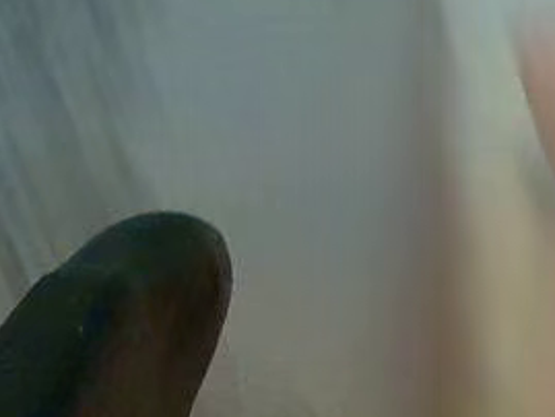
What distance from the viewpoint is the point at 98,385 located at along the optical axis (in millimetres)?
72

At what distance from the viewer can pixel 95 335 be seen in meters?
0.07

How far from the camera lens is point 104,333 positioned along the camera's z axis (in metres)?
0.08

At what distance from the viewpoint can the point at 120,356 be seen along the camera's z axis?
0.08 m

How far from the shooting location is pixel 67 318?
0.08 m

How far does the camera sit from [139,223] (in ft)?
0.33

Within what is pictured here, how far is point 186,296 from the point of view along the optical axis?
0.09 m

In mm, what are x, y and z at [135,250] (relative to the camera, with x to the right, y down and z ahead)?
(-14, 4, 91)

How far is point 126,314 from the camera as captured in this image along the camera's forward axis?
0.261 feet

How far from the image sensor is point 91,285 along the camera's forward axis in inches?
3.22
